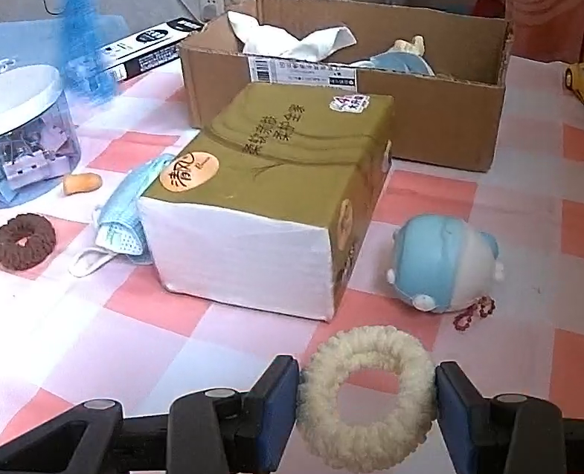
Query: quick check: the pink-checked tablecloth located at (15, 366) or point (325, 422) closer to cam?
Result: Point (325, 422)
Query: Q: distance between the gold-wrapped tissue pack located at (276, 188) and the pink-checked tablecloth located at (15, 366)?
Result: Approx. 158 mm
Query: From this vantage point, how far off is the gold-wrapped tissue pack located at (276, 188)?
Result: Approx. 243 mm
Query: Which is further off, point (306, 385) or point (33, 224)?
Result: Point (33, 224)
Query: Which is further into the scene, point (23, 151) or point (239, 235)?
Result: Point (23, 151)
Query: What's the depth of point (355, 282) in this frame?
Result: Approx. 278 mm
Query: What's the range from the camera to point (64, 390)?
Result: Approx. 237 mm
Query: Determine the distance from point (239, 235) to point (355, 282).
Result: Approx. 70 mm
